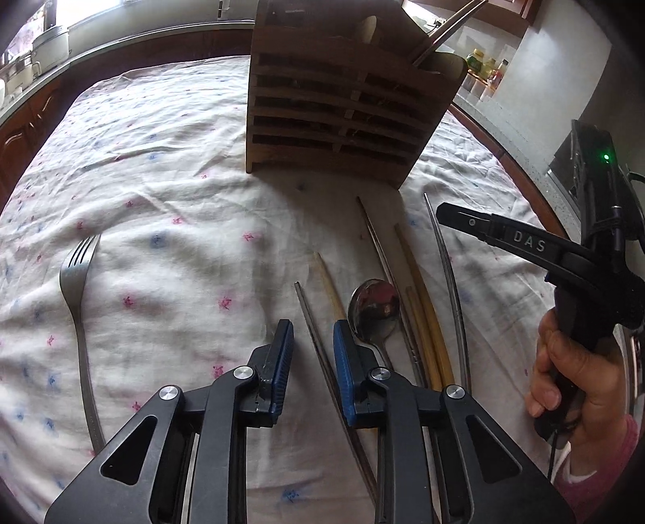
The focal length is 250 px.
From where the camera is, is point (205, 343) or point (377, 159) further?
point (377, 159)

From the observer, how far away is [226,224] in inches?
5.98

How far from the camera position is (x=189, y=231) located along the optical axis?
14.2 centimetres

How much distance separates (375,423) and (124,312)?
132 mm

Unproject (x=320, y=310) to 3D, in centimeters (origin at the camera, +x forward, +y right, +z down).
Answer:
(13.7, 0.6, 2.5)

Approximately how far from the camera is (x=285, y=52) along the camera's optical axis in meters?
0.11

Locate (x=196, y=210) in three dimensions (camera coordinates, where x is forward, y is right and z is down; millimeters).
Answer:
(153, -76, -37)

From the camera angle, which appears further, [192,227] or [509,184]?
[509,184]

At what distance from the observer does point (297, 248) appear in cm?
15.5

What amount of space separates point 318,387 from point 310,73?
181 millimetres

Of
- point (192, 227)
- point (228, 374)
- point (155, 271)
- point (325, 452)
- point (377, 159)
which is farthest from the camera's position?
point (377, 159)

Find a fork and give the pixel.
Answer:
[76,282]

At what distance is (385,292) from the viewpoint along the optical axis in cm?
13.0

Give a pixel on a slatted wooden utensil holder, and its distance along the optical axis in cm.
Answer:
(343,113), 15.0 cm

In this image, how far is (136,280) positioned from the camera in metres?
0.12

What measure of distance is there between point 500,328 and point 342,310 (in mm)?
145

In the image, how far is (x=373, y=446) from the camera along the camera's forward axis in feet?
0.33

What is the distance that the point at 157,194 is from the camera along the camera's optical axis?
153mm

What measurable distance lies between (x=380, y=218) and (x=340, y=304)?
84 mm

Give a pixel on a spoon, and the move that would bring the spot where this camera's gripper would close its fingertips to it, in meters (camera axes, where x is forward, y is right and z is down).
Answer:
(372, 306), offset (-0.004, 0.033, -0.013)
